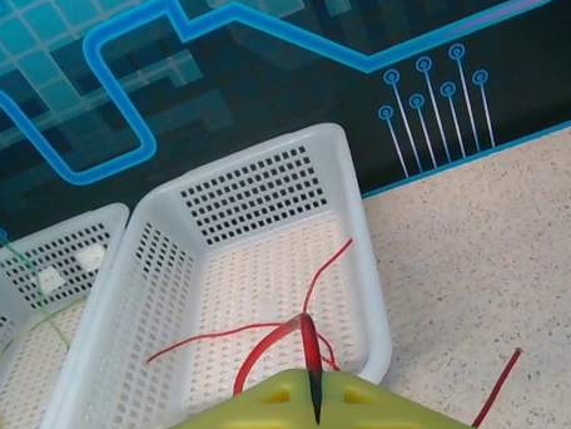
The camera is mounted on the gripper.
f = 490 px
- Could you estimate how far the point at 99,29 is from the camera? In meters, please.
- 0.503 m.
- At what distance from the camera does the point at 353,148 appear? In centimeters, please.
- It's about 58.8 cm away.
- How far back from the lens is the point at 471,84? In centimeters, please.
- It's about 53.9 cm away.
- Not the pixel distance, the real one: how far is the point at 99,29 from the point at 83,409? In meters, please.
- Best guess: 0.359 m.
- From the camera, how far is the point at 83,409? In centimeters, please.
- The point at 83,409 sits about 39.0 cm away.
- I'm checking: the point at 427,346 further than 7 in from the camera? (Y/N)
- Y
